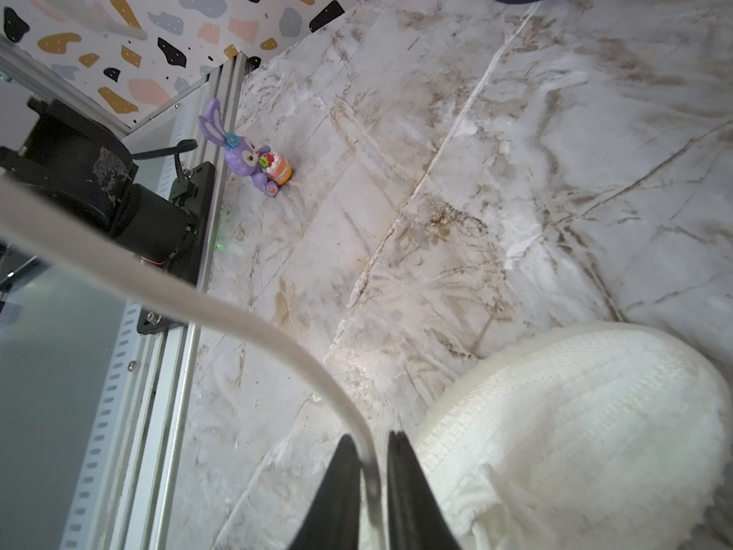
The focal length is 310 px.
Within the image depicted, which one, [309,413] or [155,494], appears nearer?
[309,413]

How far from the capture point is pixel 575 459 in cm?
11.9

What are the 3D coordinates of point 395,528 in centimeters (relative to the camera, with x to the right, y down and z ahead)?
(0.6, 5.0, 6.5)

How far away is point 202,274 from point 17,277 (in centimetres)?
51.1

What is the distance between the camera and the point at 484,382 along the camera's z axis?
0.151m

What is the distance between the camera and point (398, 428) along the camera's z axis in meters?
0.191

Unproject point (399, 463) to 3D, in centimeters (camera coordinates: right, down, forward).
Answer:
(0.9, 4.5, 7.8)

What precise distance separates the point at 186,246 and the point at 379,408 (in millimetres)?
271

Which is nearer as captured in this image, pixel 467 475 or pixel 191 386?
pixel 467 475

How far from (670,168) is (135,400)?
1.485ft

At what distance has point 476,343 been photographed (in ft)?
0.615

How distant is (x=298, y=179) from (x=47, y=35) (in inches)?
19.05

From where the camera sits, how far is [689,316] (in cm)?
14.8

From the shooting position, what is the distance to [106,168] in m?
0.280

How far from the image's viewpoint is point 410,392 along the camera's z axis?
0.195 m

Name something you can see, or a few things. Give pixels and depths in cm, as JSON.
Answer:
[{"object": "purple toy", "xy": [250, 157], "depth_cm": 30.1}]

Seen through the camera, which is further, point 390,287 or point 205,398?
point 205,398

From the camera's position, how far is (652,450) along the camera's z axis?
116 mm
